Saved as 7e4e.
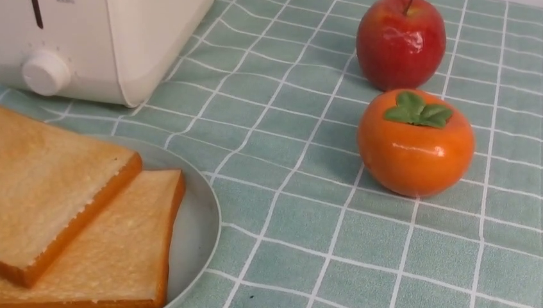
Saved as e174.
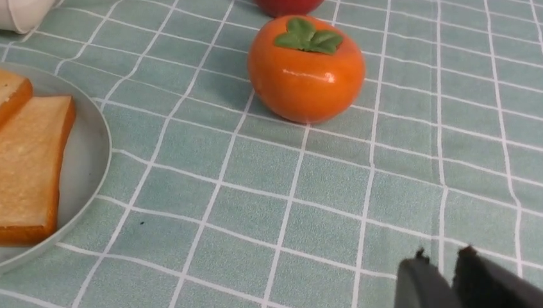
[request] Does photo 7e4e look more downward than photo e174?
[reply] no
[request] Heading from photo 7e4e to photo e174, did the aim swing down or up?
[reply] down
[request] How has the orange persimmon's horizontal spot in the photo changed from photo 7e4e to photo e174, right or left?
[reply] left
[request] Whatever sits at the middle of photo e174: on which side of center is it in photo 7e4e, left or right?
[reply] right
